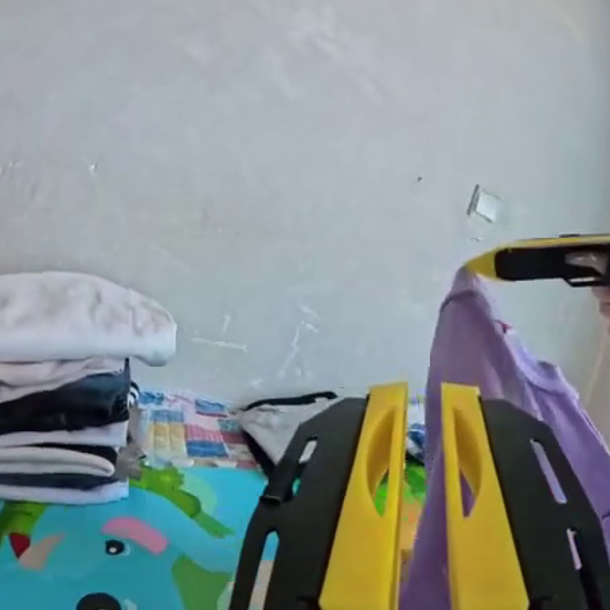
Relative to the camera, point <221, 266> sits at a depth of 878 millimeters.
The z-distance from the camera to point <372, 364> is 1040 millimeters.
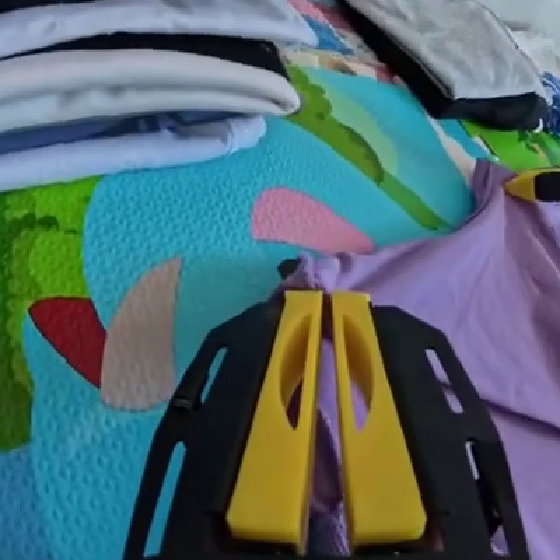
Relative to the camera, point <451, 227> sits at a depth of 305 millimeters.
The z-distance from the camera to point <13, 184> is 175 millimeters.
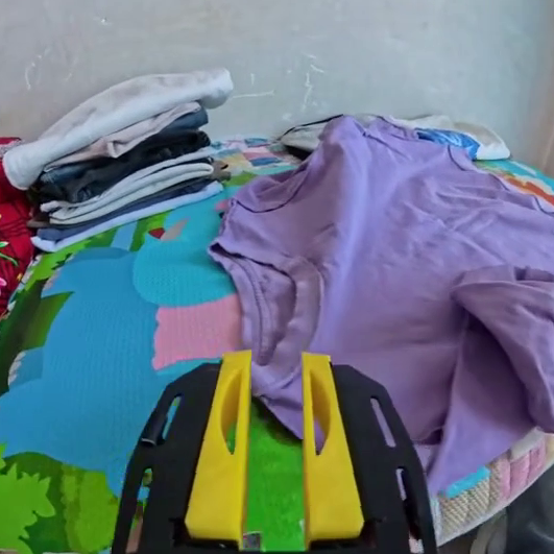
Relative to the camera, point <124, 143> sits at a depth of 472 millimeters.
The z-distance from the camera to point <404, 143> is 648 millimeters.
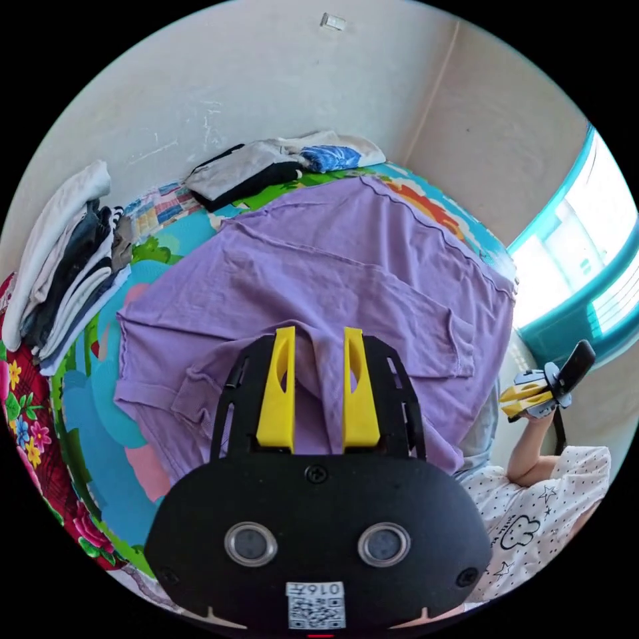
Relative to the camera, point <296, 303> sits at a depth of 253 millimeters.
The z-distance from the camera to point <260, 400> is 73 millimeters.
